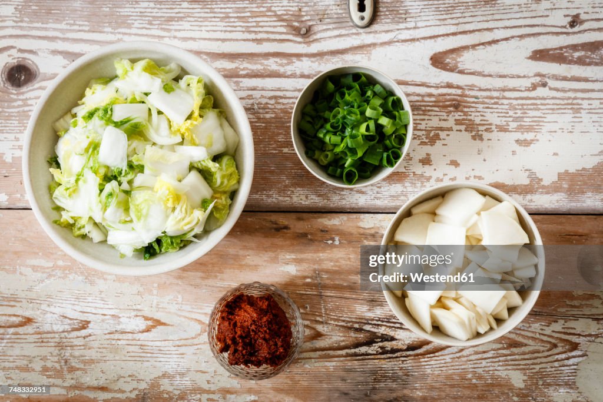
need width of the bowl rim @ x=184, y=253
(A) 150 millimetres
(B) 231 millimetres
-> (B) 231 millimetres
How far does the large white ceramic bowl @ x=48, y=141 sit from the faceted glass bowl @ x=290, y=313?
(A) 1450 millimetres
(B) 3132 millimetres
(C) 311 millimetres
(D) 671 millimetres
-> (C) 311 millimetres
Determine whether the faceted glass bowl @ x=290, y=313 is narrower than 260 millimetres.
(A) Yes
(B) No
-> (A) Yes
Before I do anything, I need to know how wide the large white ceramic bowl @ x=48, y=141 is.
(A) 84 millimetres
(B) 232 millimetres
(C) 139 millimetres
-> (B) 232 millimetres
